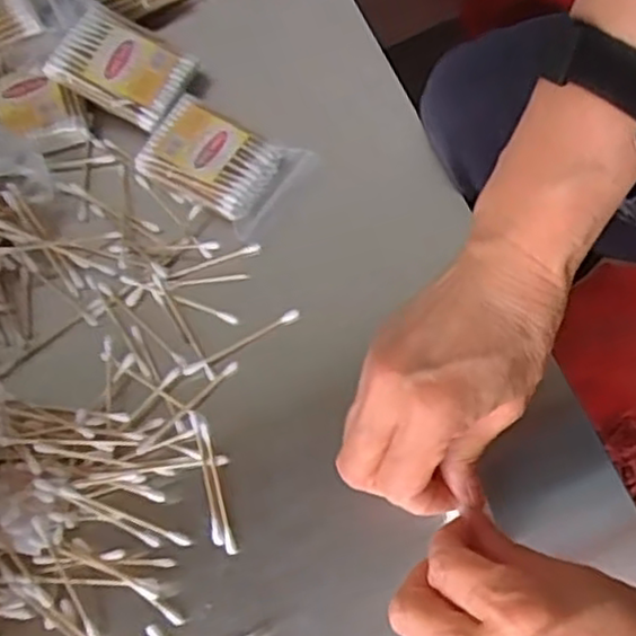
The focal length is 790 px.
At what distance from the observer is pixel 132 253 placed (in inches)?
19.59

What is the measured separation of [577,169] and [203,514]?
28.1cm

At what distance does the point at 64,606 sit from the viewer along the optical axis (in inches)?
17.45

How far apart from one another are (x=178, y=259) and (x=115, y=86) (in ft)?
0.36

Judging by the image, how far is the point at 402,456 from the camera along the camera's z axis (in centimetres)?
31.1

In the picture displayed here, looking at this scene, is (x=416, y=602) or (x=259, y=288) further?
(x=259, y=288)

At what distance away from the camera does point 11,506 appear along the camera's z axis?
1.461ft

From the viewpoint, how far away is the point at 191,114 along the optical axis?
1.621ft

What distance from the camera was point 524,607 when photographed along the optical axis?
0.27 m

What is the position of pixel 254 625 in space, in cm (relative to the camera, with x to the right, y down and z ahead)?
(-3.2, 16.2, 42.2)

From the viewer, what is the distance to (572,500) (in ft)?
2.81

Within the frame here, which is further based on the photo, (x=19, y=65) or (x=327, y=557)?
(x=19, y=65)

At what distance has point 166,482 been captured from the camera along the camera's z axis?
1.497 feet

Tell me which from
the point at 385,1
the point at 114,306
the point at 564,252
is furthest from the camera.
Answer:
the point at 385,1

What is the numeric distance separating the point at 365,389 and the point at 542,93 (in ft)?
0.44

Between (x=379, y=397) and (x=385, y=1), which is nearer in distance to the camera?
(x=379, y=397)

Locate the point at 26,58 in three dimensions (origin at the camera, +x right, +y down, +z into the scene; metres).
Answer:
(-0.176, -0.160, 0.529)

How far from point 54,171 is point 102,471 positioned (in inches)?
7.63

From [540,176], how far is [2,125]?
13.49 inches

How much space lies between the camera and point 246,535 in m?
0.44

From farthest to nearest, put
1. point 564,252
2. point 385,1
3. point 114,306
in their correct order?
point 385,1
point 114,306
point 564,252

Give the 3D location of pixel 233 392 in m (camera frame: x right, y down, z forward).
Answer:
(-0.045, 0.043, 0.459)

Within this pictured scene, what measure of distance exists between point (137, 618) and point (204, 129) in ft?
0.91
